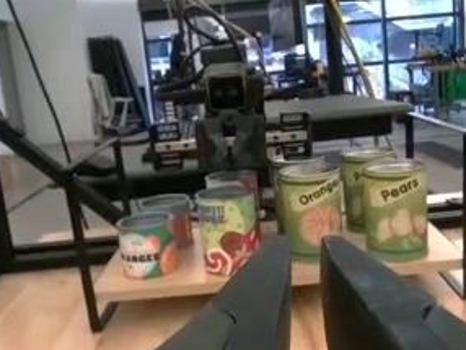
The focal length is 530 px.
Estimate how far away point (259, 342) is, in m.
0.064
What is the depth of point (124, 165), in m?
1.106
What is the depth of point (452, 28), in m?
5.709
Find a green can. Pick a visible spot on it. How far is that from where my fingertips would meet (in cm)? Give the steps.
Where the fingertips would meet: pixel (310, 255), depth ≈ 10.9 cm
Green can: pixel (396, 178), depth ≈ 54.7 cm
Ahead = object depth − fingertip depth = 54.7 − 10.9 = 43.8 cm
Right of the fingertips ≈ 13.2 cm
Down from the fingertips ≈ -0.5 cm
Straight-line distance = √(ahead² + right² + down²) = √(43.8² + 13.2² + (-0.5)²) = 45.7 cm
